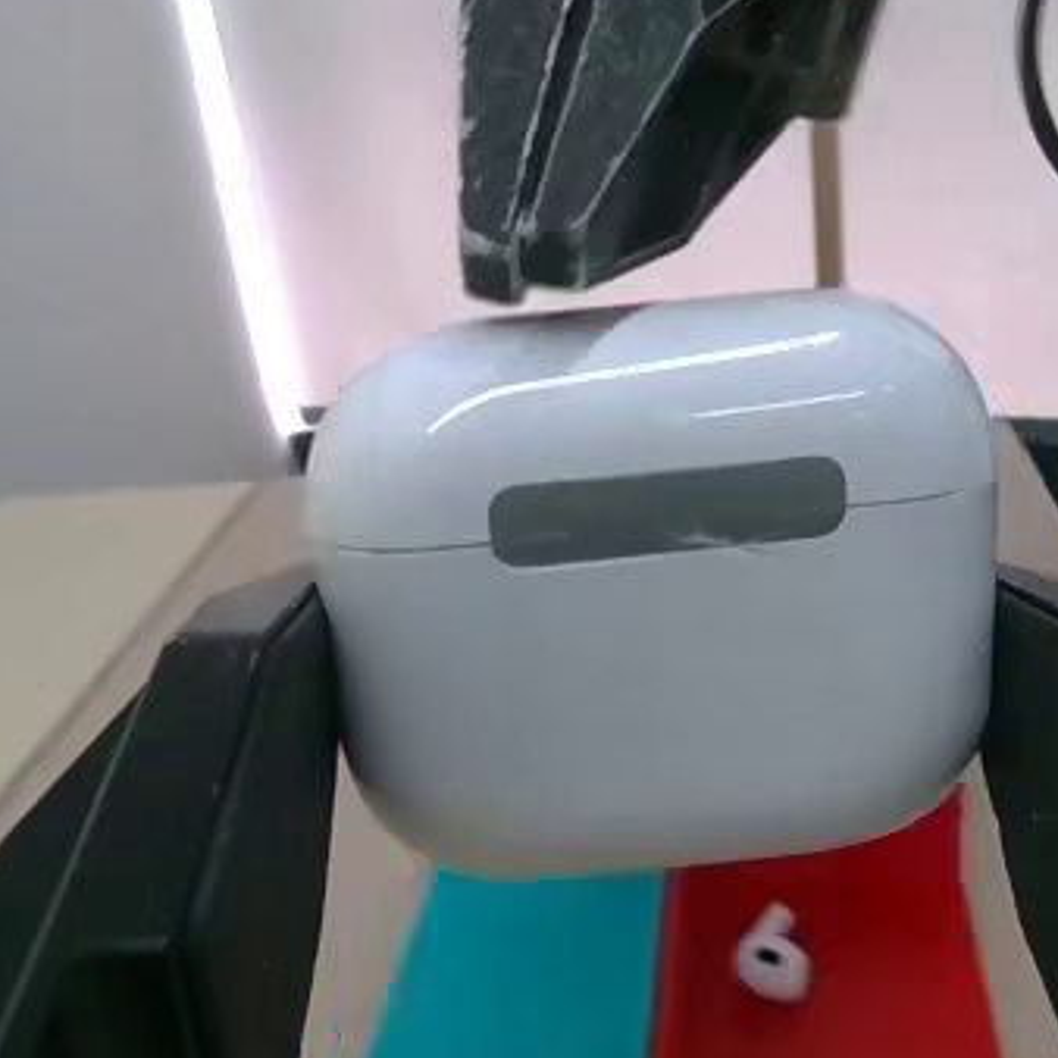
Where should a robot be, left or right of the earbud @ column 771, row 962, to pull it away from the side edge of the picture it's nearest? left
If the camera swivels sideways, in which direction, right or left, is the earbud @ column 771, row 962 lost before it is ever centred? left
